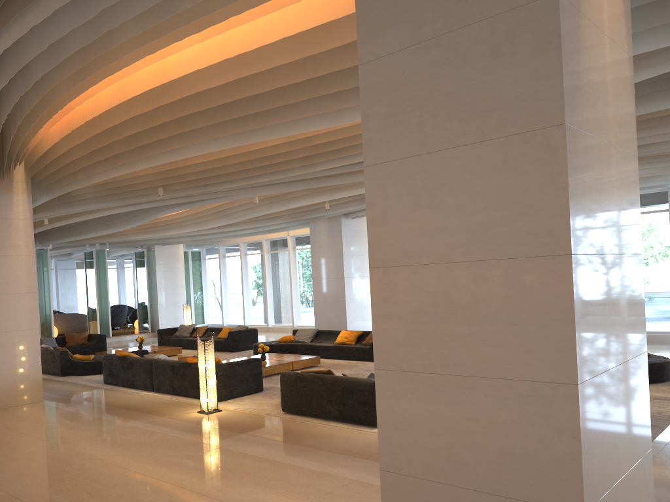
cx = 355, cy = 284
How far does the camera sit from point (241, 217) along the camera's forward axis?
15079 millimetres

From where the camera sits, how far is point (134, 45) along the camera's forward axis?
4.87 m

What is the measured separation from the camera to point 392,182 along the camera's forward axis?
135 inches

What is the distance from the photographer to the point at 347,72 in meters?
5.63

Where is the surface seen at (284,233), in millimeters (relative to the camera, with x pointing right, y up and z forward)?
(-2570, 1869, 21059)

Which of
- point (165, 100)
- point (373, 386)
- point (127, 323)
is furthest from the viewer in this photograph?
point (127, 323)

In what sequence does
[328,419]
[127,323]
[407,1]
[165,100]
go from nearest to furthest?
[407,1] → [165,100] → [328,419] → [127,323]

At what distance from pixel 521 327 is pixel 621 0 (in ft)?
7.20

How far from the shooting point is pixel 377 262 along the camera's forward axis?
354 centimetres

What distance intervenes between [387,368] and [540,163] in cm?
147

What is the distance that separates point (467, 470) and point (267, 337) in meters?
16.8

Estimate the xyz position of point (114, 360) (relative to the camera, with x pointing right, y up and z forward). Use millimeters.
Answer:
(-4586, -1449, 11045)

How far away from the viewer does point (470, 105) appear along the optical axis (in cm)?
309

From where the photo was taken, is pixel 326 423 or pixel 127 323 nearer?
pixel 326 423

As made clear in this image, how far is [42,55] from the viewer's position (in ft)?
16.0

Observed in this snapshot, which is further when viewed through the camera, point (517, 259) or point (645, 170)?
point (645, 170)

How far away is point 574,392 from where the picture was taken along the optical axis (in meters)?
2.79

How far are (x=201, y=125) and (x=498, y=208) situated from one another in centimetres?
469

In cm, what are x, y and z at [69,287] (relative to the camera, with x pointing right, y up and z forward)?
(-1342, -13, 2722)

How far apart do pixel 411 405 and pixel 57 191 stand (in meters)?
8.76

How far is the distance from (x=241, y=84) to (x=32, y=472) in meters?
4.54

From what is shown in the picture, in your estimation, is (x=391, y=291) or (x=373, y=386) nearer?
(x=391, y=291)

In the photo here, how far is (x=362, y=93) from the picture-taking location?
3556mm
